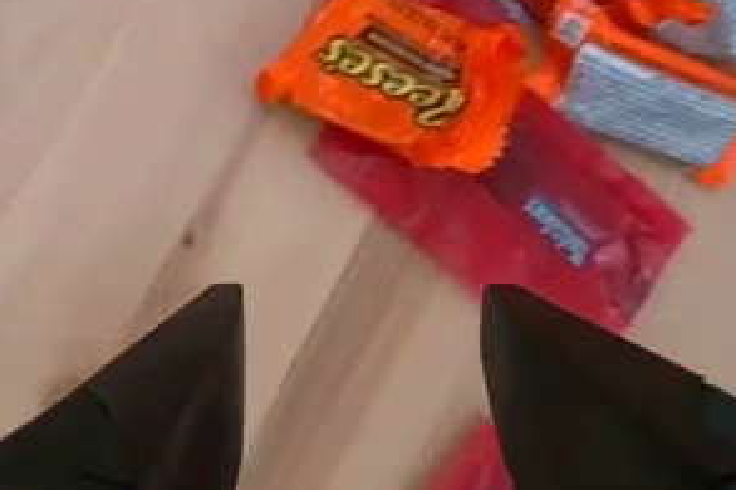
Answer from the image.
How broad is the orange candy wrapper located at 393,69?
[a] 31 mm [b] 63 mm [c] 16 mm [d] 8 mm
b
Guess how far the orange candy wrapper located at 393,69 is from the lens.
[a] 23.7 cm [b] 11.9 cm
a
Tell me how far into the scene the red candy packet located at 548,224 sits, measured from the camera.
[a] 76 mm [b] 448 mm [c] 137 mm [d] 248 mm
d
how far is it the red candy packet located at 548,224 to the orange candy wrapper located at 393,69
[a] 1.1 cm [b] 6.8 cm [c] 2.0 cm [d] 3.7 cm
b
